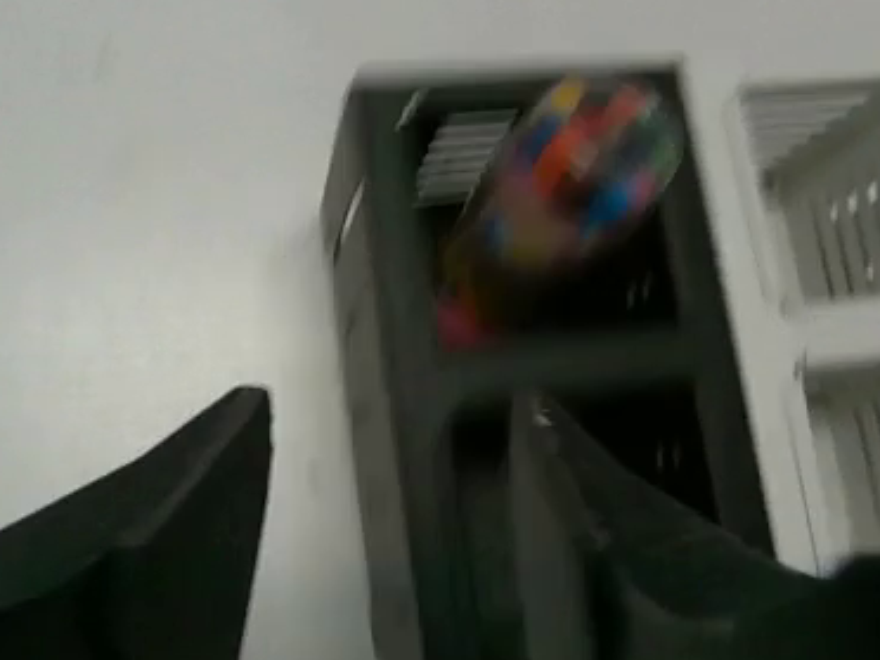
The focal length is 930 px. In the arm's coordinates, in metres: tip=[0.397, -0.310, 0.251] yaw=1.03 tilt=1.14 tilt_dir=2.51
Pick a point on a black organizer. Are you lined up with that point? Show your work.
Black organizer: pixel (393, 322)
Spot straight below the gripper: (292, 485)
Error right in the image ≈ 0.019 m
Error up in the image ≈ 0.037 m
Image right, in the arm's axes = (cos(yaw), sin(yaw)) = (cos(1.03), sin(1.03)) = (0.515, 0.857)
Image up, in the arm's axes = (-sin(yaw), cos(yaw)) = (-0.857, 0.515)
Move = error right × image right + error up × image up = 0.019 × (0.515, 0.857) + 0.037 × (-0.857, 0.515) = (-0.022, 0.035) m
Goal = tip + move = (0.397, -0.310) + (-0.022, 0.035) = (0.375, -0.275) m
Distance to move = √((-0.022)² + 0.035²) = 0.041 m
Lined up (within 0.02 m)? 0.041 ≥ 0.02, so no
